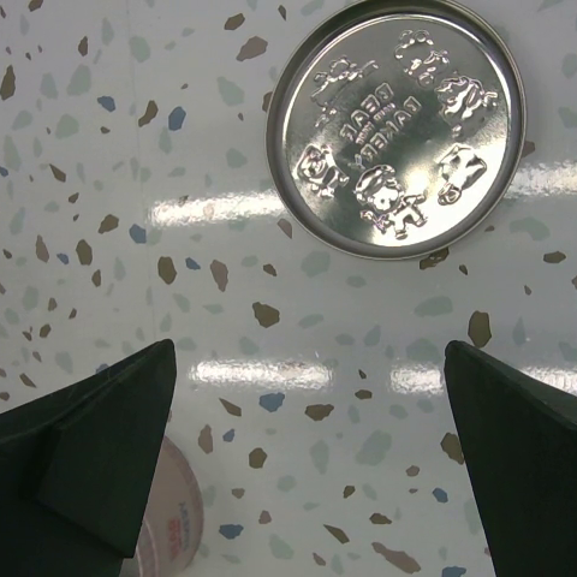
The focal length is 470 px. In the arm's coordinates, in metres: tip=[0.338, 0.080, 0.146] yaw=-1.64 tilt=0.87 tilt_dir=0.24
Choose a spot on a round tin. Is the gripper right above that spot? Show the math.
Round tin: pixel (396, 126)
Where the gripper would land: (387, 313)
Gap right in the picture ~ 0.005 m
Gap up in the picture ~ 0.104 m
Picture right, in the arm's axes = (cos(yaw), sin(yaw)) = (cos(-1.64), sin(-1.64)) = (-0.069, -0.998)
Picture up, in the arm's axes = (-sin(yaw), cos(yaw)) = (0.998, -0.069)
Move = gap right * picture right + gap up * picture up = 0.005 * (-0.069, -0.998) + 0.104 * (0.998, -0.069) = (0.103, -0.012) m
Target = tip + move = (0.338, 0.080) + (0.103, -0.012) = (0.441, 0.068) m
Length of the move = sqrt(0.103**2 + (-0.012)**2) = 0.104 m
Lined up (within 0.02 m)? 0.104 >= 0.02, so no
